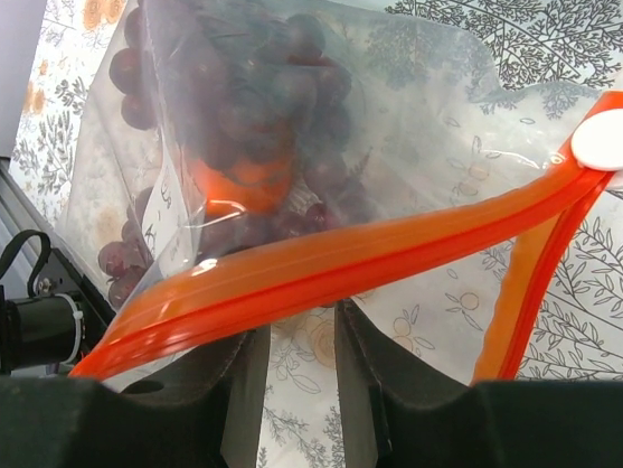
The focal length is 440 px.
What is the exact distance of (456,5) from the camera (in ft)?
0.693

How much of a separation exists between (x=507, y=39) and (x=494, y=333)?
129 mm

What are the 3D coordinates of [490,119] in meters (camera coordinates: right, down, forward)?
(0.080, -0.051, 0.199)

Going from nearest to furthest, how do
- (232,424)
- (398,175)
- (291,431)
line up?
(232,424) → (398,175) → (291,431)

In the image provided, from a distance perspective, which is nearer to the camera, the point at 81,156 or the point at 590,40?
the point at 590,40

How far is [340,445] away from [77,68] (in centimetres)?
43.4

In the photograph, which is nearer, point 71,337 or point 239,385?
point 239,385

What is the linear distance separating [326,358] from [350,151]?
0.378 feet

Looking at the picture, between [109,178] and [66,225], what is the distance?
0.098m

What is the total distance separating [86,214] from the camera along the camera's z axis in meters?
0.420

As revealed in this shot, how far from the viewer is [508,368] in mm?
181

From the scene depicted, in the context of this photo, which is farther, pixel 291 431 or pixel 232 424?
pixel 291 431

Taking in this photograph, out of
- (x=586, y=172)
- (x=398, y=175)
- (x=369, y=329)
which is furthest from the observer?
(x=398, y=175)

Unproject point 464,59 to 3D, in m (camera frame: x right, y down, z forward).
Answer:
(0.071, -0.081, 0.208)

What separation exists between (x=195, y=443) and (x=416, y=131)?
19.6cm

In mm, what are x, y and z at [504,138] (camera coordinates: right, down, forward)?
(85, -42, 195)

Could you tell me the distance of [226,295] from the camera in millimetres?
95

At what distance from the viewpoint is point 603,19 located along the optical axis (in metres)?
0.176

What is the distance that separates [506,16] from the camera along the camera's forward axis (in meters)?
0.198

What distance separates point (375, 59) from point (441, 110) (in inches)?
1.94

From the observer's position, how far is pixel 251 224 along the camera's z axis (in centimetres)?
19.5

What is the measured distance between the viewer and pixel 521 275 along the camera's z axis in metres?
0.181

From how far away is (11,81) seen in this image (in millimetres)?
545
